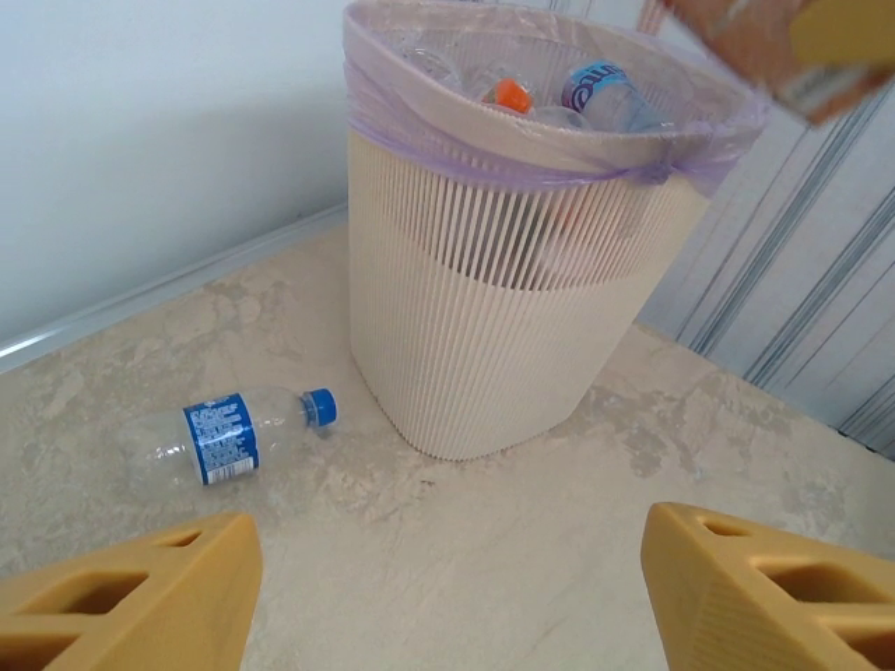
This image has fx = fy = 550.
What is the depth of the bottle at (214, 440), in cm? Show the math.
Physical span ≈ 15.4 cm
Edges: (127, 464), (336, 408)
Apparent span = √((336 - 127)² + (464 - 408)²) = 216 px
Depth = focal length × physical span / apparent span = 550 × 15.4 / 216 = 39.2 cm
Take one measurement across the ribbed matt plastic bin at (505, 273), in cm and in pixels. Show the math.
Physical span ≈ 24.5 cm
Edges: (350, 230), (690, 230)
Apparent span = 690 - 350 = 340 px
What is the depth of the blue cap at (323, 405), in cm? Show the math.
Physical span ≈ 3.0 cm
Edges: (320, 388), (328, 424)
Apparent span = √((328 - 320)² + (424 - 388)²) = 37 px
Depth = focal length × physical span / apparent span = 550 × 3.0 / 37 = 44.6 cm
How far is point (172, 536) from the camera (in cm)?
8.2
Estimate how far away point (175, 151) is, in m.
0.584
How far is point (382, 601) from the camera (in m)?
0.374
